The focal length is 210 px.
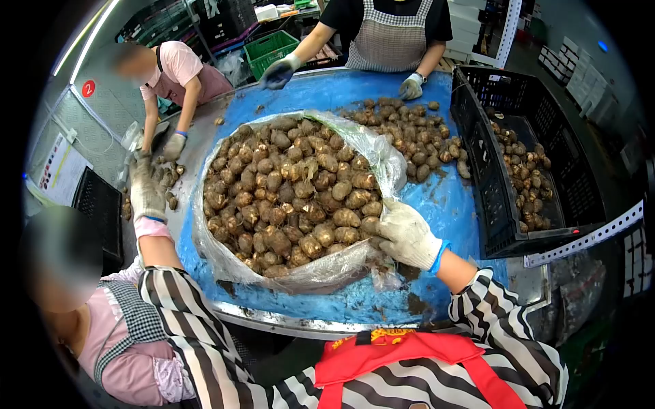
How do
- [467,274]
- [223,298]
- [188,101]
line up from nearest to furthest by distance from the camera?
1. [467,274]
2. [223,298]
3. [188,101]

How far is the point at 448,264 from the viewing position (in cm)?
31.7

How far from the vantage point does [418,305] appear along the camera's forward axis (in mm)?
466

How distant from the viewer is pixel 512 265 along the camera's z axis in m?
0.461

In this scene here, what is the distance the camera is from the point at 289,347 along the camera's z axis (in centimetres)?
106.3

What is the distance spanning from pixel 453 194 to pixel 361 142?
0.326m

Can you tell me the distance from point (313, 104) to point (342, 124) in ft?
1.388

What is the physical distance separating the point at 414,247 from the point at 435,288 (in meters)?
0.245

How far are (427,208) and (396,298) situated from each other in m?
0.266

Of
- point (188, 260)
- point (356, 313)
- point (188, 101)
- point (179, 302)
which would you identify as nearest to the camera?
point (179, 302)

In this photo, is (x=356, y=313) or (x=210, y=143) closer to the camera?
(x=356, y=313)

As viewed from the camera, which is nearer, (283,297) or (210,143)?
(283,297)

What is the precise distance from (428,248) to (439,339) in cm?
15.5

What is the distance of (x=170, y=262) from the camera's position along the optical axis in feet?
0.758

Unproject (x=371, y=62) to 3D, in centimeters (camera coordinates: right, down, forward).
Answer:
(12.9, -63.8, 75.5)

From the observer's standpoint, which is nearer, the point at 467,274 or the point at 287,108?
the point at 467,274

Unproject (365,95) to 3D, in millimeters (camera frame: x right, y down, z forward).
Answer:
(102, -472, 791)

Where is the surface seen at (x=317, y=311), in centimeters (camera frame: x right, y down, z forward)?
(-6.2, 27.0, 48.9)

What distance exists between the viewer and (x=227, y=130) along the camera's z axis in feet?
2.755

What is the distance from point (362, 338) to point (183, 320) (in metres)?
0.330

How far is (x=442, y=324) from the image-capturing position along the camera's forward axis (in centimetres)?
42.6

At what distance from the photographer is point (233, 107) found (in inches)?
35.72

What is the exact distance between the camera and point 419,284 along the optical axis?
490 millimetres
